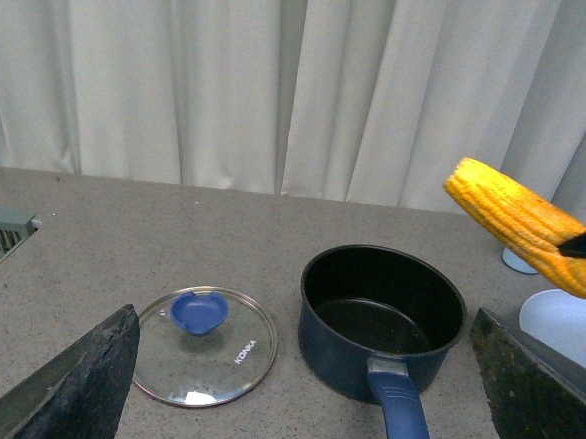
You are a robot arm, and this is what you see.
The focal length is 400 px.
Where is the corn seen at (x=524, y=222) left-right relative to the gripper fingers, and how far?
[A] 0.209 m to the right
[B] 0.209 m to the left
[A] 0.209 m to the right
In the approach direction, what's the distance between the fingertips and the corn seen at (x=524, y=222)?
[A] 0.221 m
[B] 0.136 m
[A] 0.221 m
